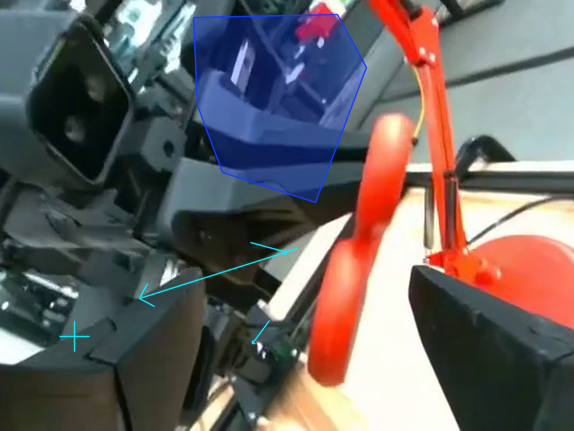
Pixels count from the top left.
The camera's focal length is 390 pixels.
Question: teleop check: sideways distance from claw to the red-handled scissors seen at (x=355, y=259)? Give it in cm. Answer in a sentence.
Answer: Compared with the fingertips, the red-handled scissors seen at (x=355, y=259) sits off to the side by 1.2 centimeters to the right.

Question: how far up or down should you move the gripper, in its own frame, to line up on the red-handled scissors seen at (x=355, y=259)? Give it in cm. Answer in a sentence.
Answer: From the hand camera's perspective, the red-handled scissors seen at (x=355, y=259) is offset from the gripper centerline by 0.7 centimeters up.

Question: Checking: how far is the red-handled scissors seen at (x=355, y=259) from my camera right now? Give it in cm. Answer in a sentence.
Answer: In this image, the depth of the red-handled scissors seen at (x=355, y=259) is roughly 10.8 centimeters.

